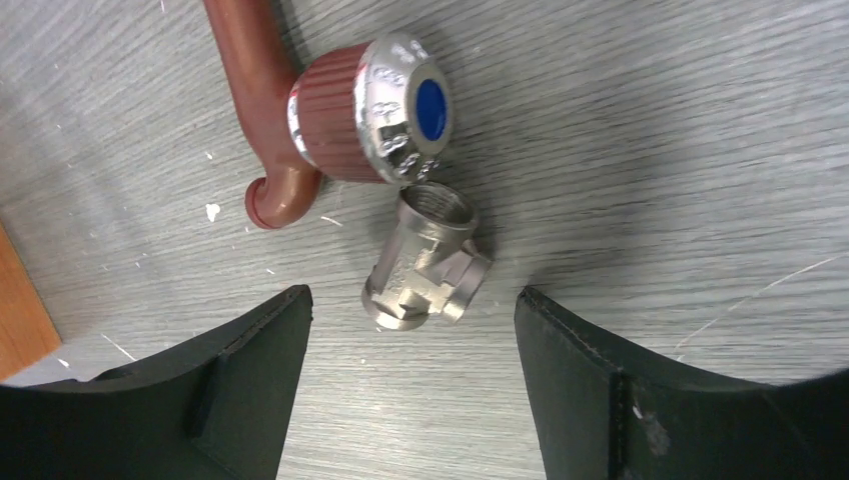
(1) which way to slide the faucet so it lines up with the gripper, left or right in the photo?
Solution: Right.
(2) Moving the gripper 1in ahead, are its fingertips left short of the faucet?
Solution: No.
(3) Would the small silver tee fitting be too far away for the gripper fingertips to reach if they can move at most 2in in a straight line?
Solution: No.
